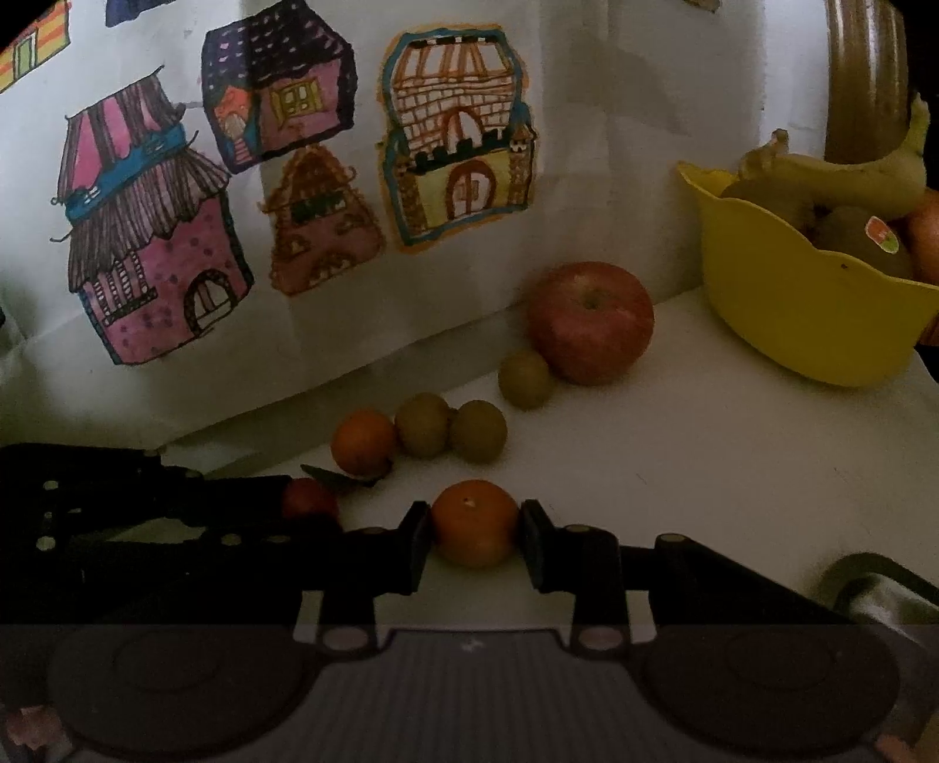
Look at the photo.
Measured against the big red apple, does the yellow bowl @ (804, 317) sit left or right in the frame?
Answer:
Right.
Is the big red apple narrow enough for the fingers, given they open to 12cm?
Answer:
Yes.
